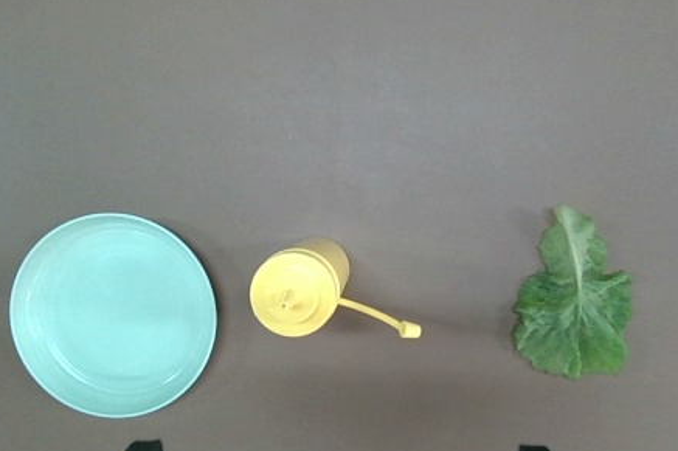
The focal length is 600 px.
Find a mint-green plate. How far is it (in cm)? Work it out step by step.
Pixel: (112, 296)
Opposite edges: (10, 315), (216, 315)
Apparent size = 216 - 10 = 206 px
Actual size ≈ 19.7 cm
Depth = focal length · actual size / apparent size = 600 · 19.7 / 206 = 57.4 cm
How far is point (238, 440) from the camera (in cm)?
60.6
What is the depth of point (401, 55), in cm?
58.0
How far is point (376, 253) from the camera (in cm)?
59.3
